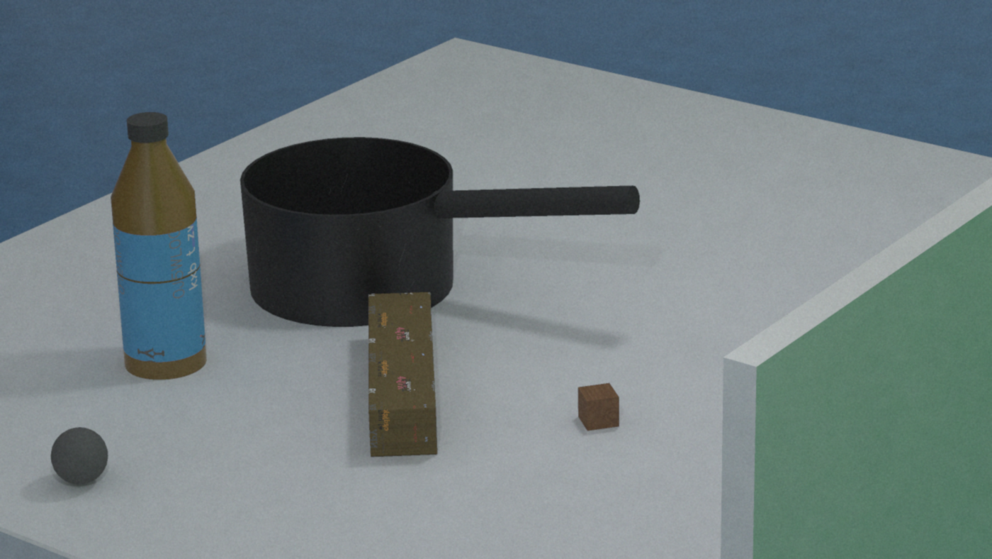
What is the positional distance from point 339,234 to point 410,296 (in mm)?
74

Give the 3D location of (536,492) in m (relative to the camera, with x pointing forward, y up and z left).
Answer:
(1.898, -0.147, -0.028)

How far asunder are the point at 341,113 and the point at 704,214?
41.9 centimetres

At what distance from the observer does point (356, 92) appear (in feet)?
8.670

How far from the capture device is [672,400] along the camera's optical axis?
2024 mm

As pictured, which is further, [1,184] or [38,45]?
[38,45]

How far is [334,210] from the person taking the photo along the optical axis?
7.503ft

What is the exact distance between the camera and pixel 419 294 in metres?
2.113

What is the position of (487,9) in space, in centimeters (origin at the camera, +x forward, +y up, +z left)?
(553.8, 54.4, 1.8)

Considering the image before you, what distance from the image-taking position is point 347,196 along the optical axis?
2.284m

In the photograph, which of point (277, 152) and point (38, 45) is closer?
point (277, 152)

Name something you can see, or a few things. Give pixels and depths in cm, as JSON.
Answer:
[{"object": "box", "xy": [401, 375], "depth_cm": 198.4}, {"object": "ball", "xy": [79, 455], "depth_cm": 190.0}]

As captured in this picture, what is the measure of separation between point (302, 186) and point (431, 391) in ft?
1.199

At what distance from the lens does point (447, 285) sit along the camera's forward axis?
7.219 ft

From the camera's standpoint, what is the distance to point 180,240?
2036 millimetres

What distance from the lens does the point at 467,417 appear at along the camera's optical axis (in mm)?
2005

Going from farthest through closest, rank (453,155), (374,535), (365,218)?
(453,155), (365,218), (374,535)

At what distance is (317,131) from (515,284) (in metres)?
0.399
